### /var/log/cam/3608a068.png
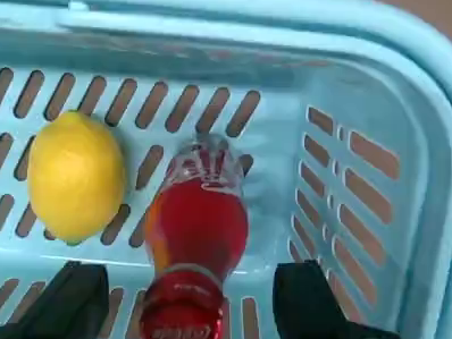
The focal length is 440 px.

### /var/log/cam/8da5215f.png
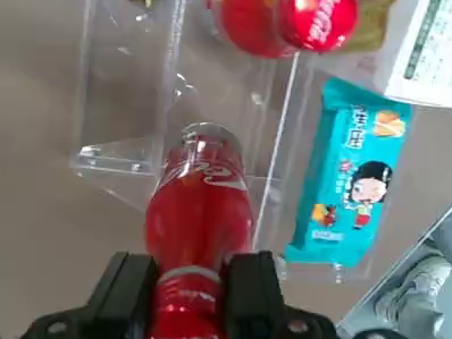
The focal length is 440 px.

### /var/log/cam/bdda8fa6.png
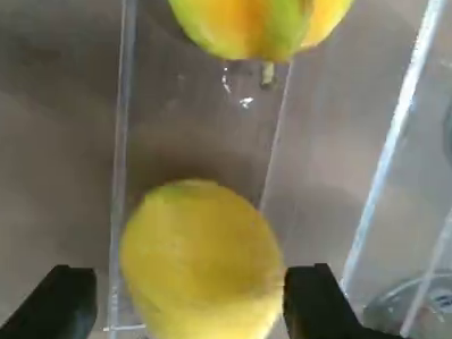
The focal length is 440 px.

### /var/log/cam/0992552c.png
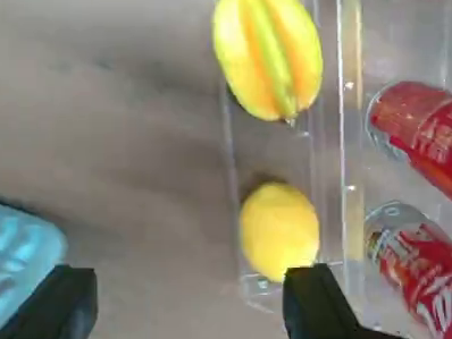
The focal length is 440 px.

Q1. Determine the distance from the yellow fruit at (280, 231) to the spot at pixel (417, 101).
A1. Measured point to point, the yellow fruit at (280, 231) and the spot at pixel (417, 101) are 144 mm apart.

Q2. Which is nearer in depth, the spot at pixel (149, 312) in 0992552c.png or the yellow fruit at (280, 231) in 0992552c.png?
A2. Looking at the spot at pixel (149, 312) in 0992552c.png and the yellow fruit at (280, 231) in 0992552c.png, the camera sits closer to the yellow fruit at (280, 231) in 0992552c.png.

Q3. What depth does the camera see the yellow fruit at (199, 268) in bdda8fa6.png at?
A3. Along the camera's viewing axis, the yellow fruit at (199, 268) in bdda8fa6.png is 152 mm out.

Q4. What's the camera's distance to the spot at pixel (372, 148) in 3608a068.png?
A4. Looking through the camera, the spot at pixel (372, 148) in 3608a068.png is about 196 mm away.

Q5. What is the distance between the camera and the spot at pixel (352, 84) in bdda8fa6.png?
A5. The scene depth at the spot at pixel (352, 84) in bdda8fa6.png is 203 mm.

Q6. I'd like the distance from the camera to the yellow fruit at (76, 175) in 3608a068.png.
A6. The yellow fruit at (76, 175) in 3608a068.png is at a depth of 264 mm.

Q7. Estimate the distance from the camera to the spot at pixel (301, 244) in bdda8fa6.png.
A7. The picture puts the spot at pixel (301, 244) in bdda8fa6.png at a depth of 243 mm.

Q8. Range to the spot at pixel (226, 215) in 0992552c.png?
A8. Looking through the camera, the spot at pixel (226, 215) in 0992552c.png is about 392 mm away.

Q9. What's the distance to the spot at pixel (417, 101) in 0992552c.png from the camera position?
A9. The camera sees the spot at pixel (417, 101) in 0992552c.png at a depth of 250 mm.

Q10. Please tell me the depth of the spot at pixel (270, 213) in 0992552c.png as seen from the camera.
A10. The depth of the spot at pixel (270, 213) in 0992552c.png is 344 mm.

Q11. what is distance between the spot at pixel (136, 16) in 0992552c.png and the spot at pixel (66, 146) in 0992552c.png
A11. A straight line from the spot at pixel (136, 16) in 0992552c.png to the spot at pixel (66, 146) in 0992552c.png would be 119 mm long.

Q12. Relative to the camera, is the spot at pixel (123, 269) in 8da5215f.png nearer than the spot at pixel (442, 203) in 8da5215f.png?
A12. yes

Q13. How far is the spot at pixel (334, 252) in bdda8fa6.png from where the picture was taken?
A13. Measured from the camera, the spot at pixel (334, 252) in bdda8fa6.png is 253 mm away.

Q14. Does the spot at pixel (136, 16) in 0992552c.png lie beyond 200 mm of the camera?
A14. yes

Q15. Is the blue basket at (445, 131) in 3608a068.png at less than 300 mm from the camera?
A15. yes

